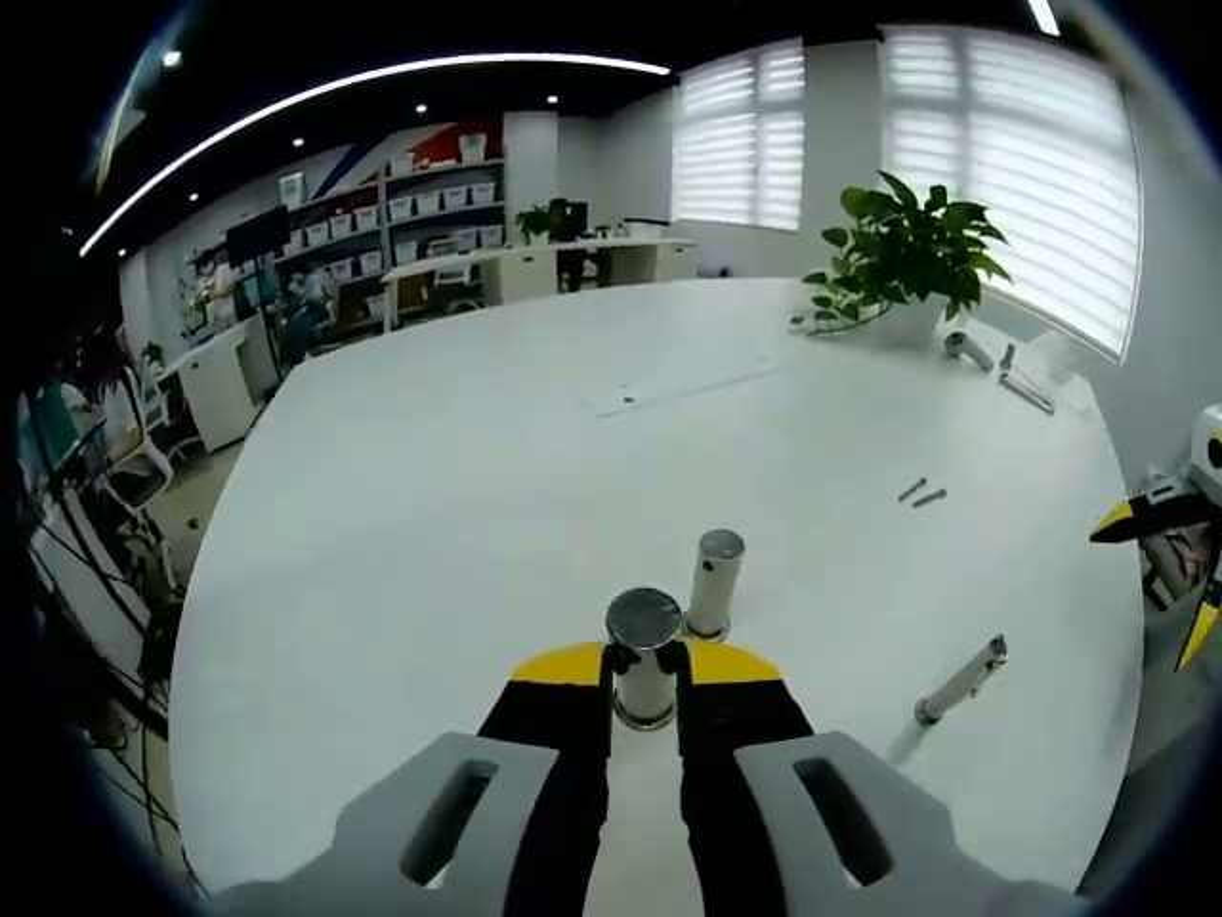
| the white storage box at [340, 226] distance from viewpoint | 298 centimetres |
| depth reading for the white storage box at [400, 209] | 327 centimetres |
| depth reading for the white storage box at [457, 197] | 357 centimetres |
